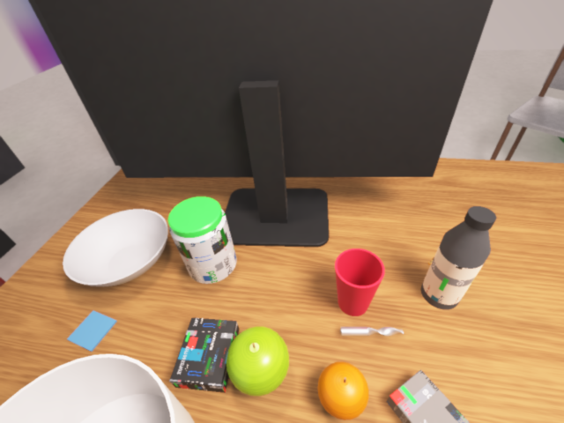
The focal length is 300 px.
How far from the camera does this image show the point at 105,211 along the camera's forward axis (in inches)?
26.77

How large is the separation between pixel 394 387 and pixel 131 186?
0.698m

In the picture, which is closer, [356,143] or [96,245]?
[356,143]

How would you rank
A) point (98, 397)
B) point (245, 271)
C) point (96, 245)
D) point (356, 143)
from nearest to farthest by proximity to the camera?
point (98, 397) → point (356, 143) → point (245, 271) → point (96, 245)

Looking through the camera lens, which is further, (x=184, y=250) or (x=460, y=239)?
(x=184, y=250)

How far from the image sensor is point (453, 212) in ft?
1.978

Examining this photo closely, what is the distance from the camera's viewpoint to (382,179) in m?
0.699

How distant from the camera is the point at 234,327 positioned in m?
0.425

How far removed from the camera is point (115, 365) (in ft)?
1.086

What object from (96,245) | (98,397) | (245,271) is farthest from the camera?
(96,245)

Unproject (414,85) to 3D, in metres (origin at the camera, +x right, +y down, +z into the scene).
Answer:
(0.189, -0.181, 0.424)

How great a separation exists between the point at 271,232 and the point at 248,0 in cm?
37.1

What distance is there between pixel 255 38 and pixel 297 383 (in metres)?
0.464

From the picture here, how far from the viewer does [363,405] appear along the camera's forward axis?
0.334 meters

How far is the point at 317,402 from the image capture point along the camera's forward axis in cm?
37.3

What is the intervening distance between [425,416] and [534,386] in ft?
0.520

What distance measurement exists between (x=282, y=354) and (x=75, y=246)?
42.9 centimetres

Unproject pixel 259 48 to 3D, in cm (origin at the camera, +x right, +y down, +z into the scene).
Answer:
(-3.1, -22.4, 40.9)

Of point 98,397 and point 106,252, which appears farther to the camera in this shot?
point 106,252

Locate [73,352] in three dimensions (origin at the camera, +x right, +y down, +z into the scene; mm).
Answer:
(-309, 210, 441)

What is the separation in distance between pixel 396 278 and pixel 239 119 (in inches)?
14.59

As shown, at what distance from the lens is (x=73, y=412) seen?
0.356 meters

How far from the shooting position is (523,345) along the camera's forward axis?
1.337 feet
